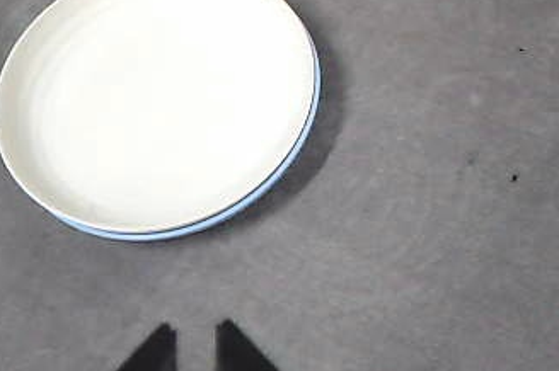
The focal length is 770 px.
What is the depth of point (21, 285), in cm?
46.3
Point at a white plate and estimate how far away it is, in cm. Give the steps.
Location: (154, 102)
Edges: (23, 188), (291, 9)
Size in the image = sqrt((291 - 23)**2 + (188 - 9)**2) = 322 px
Physical size ~ 19.9 cm
Distance = focal length * physical size / size in the image = 770 * 19.9 / 322 = 47.6 cm
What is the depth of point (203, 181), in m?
0.455
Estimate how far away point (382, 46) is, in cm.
48.2
